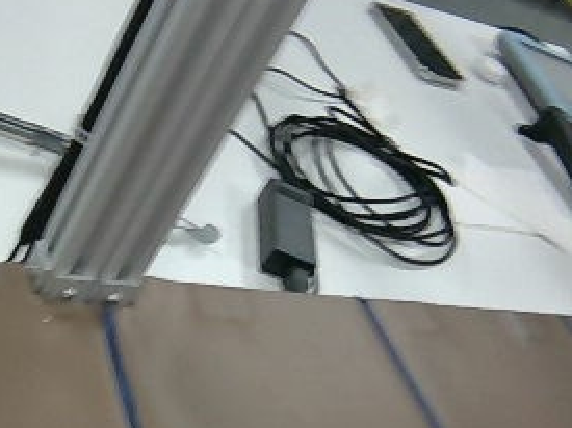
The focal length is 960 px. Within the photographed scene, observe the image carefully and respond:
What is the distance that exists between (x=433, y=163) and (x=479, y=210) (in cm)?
6.8

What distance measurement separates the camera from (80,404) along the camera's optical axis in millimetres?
503

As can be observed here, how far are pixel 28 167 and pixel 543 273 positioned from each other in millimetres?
538

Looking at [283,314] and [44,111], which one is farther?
[44,111]

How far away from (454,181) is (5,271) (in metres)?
0.590

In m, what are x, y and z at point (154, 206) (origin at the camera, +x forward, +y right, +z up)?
(0.533, -0.073, 0.004)

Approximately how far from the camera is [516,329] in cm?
76.3

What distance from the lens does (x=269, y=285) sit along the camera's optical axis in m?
0.751

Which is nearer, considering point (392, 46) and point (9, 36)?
point (9, 36)

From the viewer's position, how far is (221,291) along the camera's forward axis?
0.620 metres

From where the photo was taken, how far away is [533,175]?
44.17 inches

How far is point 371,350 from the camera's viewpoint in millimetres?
658

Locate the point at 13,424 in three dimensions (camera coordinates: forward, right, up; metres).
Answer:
(0.472, -0.138, -0.107)

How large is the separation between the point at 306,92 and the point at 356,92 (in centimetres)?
6.8

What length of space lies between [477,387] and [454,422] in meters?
0.046

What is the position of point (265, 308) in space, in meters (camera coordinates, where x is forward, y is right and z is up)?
(0.630, -0.013, -0.062)

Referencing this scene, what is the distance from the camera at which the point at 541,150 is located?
1.176 m

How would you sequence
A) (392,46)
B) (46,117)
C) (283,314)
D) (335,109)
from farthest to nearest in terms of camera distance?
(392,46)
(335,109)
(46,117)
(283,314)

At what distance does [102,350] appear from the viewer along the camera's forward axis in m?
0.536

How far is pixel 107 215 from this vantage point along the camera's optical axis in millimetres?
525

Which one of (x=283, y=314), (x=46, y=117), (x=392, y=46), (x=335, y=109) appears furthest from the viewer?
(x=392, y=46)

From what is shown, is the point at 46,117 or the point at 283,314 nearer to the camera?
the point at 283,314

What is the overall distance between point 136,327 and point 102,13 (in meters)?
0.453
